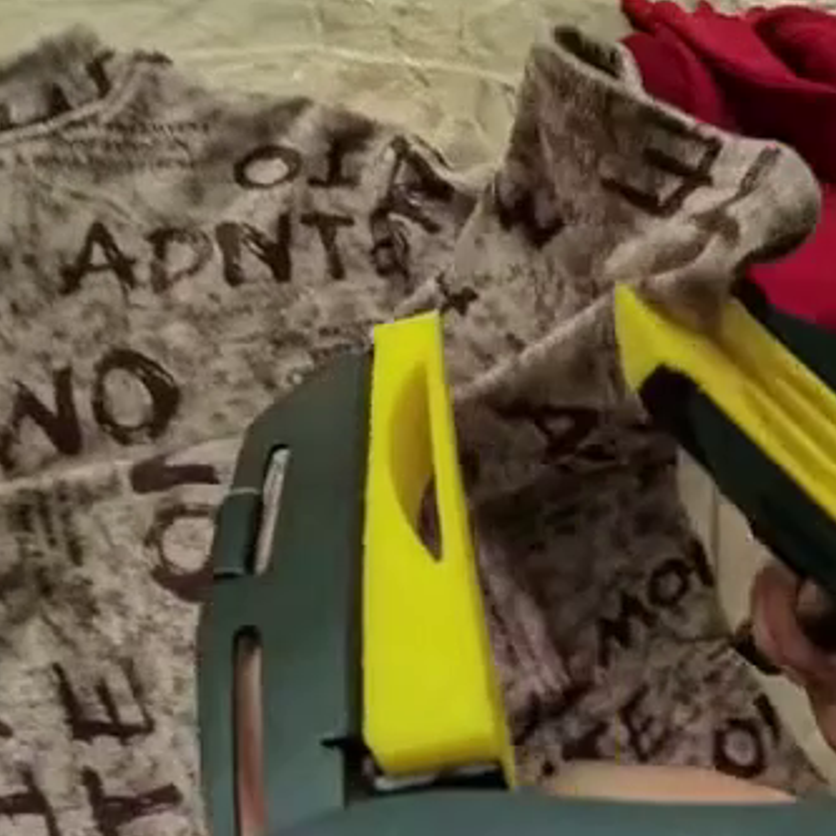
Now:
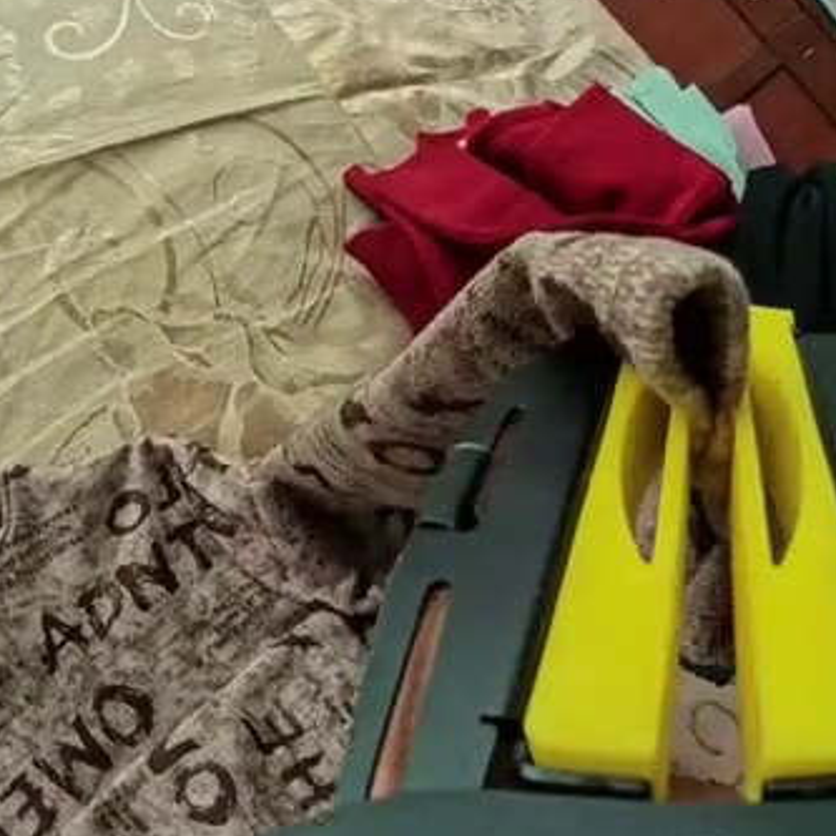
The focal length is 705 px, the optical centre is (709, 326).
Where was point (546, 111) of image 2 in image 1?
out of view
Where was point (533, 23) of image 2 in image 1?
out of view
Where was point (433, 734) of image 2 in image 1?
on the gripper
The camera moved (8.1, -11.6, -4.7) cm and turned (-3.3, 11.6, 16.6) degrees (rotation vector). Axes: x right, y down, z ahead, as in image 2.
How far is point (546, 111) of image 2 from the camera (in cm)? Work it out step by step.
In image 1: out of view, so can't triangulate
Depth by eye: about 70.2 cm
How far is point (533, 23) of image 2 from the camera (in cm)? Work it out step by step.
In image 1: out of view, so can't triangulate
Depth by eye: about 99.6 cm
